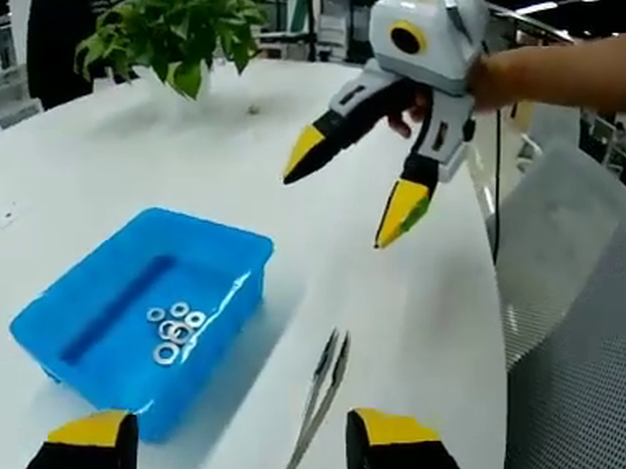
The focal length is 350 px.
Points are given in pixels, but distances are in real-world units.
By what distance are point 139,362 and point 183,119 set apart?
0.609m

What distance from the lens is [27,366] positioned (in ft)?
0.596

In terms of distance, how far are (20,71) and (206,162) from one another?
2.707m

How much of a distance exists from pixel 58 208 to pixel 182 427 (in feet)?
1.148

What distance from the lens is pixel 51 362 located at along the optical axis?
5.65 inches

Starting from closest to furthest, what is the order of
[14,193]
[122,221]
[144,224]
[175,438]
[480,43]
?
[175,438]
[480,43]
[144,224]
[122,221]
[14,193]

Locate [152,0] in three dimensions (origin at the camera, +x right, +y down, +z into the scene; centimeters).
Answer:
(-29.6, -49.4, 54.3)

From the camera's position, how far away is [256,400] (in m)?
0.204

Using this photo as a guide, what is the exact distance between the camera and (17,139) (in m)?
0.619

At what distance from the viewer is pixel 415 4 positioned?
189 millimetres

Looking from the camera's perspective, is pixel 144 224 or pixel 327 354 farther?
pixel 144 224

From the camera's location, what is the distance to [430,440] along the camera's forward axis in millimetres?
81

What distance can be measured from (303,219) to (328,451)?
0.257 meters

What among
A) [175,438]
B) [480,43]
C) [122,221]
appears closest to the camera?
[175,438]

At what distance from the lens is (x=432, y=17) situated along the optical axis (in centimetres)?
18.2

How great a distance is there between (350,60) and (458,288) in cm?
642.5

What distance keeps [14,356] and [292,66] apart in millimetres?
1605

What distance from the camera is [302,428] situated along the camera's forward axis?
19.1cm

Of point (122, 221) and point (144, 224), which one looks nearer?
point (144, 224)

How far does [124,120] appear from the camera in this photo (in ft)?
2.245

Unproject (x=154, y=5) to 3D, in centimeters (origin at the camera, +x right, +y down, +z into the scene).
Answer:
(-28.4, -46.7, 53.1)

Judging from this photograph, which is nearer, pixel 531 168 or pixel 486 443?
pixel 486 443

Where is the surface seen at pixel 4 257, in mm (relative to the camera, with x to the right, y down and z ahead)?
(-338, 20, 273)
